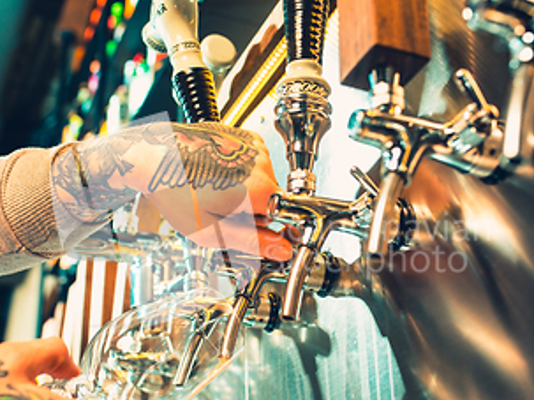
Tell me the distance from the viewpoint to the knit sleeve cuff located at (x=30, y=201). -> Looks like 54.8 cm.
